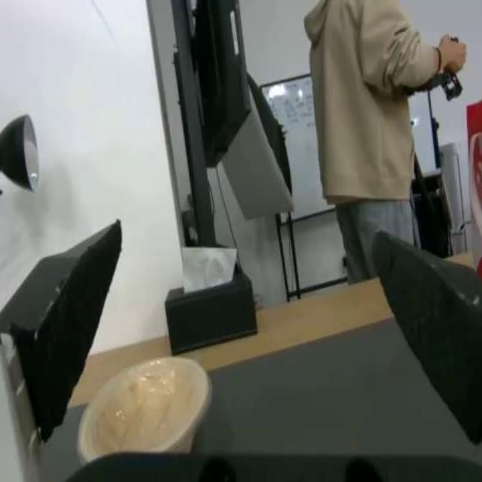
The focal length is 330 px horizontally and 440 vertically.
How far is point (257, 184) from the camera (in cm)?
200.8
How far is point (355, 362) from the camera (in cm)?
54.4
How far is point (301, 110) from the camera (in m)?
2.913
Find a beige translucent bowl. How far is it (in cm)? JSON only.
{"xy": [150, 409], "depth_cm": 46.8}
